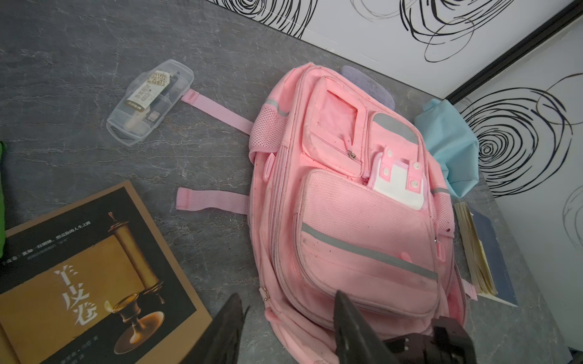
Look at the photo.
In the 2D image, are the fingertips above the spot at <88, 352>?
Yes.
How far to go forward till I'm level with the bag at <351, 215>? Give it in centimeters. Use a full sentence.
The forward offset of the bag at <351, 215> from the gripper's fingertips along the gripper's axis is 16.5 centimeters.
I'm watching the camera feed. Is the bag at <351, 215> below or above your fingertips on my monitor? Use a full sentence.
In the frame, the bag at <351, 215> is above the fingertips.
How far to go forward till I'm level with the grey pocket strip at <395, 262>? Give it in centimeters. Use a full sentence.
The forward offset of the grey pocket strip at <395, 262> from the gripper's fingertips along the gripper's axis is 13.4 centimeters.
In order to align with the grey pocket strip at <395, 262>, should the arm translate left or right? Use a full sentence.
To bring the tool in line with the grey pocket strip at <395, 262>, nudge it right.
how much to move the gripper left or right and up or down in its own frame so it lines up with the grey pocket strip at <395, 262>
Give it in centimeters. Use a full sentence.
The in-plane displacement from the gripper axis to the grey pocket strip at <395, 262> amounts to 14.2 centimeters right and 11.7 centimeters down.
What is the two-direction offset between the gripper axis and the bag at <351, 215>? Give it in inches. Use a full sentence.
In the gripper's own frame, pointing the fingers straight at the bag at <351, 215> calls for a shift of 3.4 inches right and 2.7 inches down.
